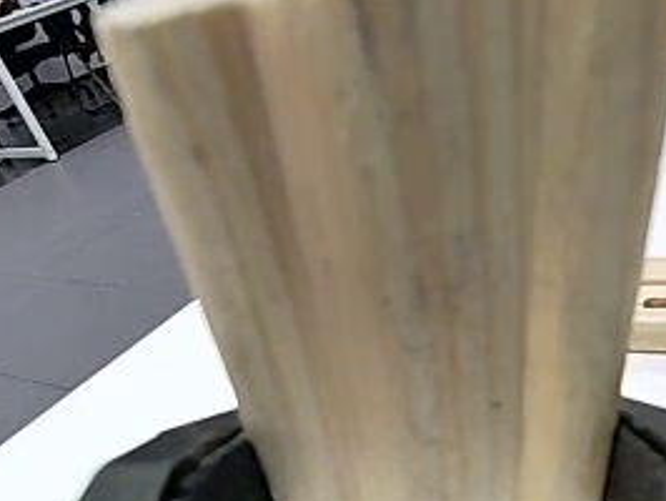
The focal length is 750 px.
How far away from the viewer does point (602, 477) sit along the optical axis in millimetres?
83

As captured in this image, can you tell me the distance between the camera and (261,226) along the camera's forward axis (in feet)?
0.24

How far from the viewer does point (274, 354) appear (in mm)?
78

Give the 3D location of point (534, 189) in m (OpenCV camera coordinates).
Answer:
(0.018, -0.006, 0.068)

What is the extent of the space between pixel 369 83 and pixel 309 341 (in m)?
0.03

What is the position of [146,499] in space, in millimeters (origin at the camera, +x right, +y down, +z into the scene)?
(-17, 23, 71)

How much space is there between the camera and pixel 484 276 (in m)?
0.07

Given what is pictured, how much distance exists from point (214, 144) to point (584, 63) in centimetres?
3.2

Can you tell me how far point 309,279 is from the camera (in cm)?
7.3

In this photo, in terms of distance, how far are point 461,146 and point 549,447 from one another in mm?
36

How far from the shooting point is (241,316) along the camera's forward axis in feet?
0.25

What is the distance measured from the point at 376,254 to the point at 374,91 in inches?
0.55

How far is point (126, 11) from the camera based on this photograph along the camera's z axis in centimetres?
7.1

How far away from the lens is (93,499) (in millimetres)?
73

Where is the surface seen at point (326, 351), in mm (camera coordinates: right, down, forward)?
(-1, 10, 77)

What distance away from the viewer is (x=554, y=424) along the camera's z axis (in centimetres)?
7.9

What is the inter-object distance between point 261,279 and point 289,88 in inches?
0.69
